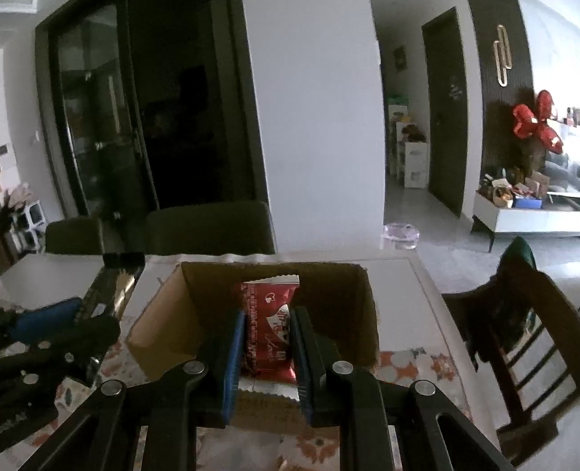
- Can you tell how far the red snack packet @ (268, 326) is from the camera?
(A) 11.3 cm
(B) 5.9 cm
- (A) 11.3 cm
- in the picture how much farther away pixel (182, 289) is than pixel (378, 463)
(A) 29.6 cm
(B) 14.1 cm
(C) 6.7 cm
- (A) 29.6 cm
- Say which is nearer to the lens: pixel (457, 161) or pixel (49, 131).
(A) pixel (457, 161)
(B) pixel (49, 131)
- (B) pixel (49, 131)
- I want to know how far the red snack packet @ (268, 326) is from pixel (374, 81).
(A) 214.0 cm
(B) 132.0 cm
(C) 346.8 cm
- (B) 132.0 cm
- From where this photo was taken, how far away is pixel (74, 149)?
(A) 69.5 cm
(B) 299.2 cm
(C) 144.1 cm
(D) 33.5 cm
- (C) 144.1 cm
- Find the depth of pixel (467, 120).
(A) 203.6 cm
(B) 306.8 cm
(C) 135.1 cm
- (A) 203.6 cm
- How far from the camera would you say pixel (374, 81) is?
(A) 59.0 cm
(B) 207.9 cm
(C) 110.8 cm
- (C) 110.8 cm
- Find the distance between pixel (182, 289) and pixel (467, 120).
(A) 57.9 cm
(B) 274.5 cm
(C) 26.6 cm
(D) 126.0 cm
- (B) 274.5 cm
